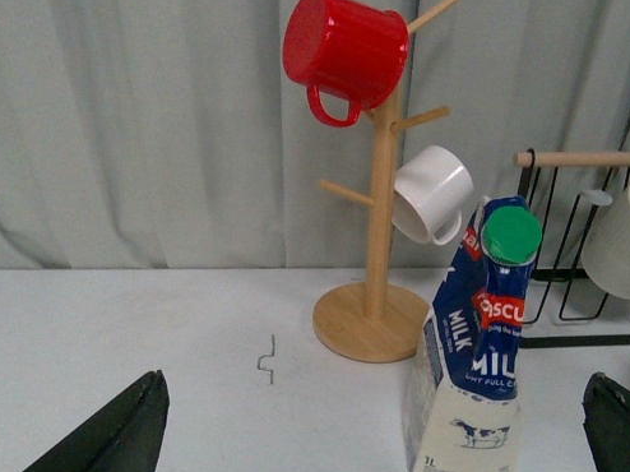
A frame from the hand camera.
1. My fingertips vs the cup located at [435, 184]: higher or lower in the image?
Lower
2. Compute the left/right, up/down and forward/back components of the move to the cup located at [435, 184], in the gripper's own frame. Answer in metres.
Right by 0.094 meters, down by 0.091 meters, forward by 0.350 meters
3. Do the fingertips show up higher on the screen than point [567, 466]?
Yes
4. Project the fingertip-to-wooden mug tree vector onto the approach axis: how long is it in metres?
0.339 meters
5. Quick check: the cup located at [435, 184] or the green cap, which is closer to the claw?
The green cap
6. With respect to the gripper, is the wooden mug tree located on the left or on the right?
Right
